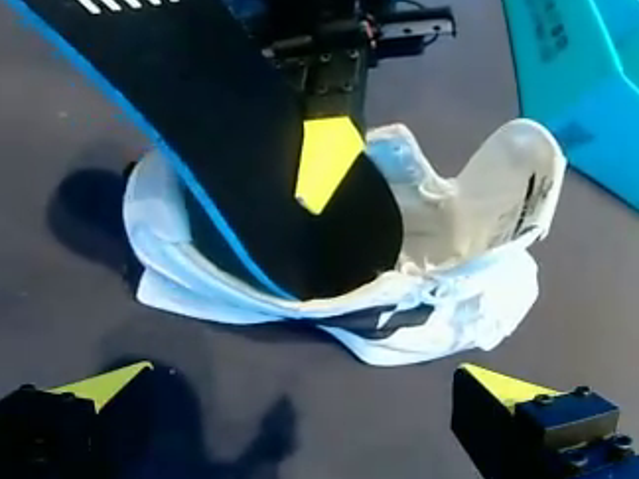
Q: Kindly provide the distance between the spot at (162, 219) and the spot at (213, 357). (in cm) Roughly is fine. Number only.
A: 12
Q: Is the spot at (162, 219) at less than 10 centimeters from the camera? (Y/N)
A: N
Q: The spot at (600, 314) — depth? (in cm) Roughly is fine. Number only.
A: 38
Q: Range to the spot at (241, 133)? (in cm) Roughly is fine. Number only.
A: 14
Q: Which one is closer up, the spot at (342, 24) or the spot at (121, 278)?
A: spot at (342, 24)
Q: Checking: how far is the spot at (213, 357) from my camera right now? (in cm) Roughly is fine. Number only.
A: 24
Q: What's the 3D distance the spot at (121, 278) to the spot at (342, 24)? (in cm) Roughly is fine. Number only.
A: 19
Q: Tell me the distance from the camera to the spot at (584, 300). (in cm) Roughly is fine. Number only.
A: 37
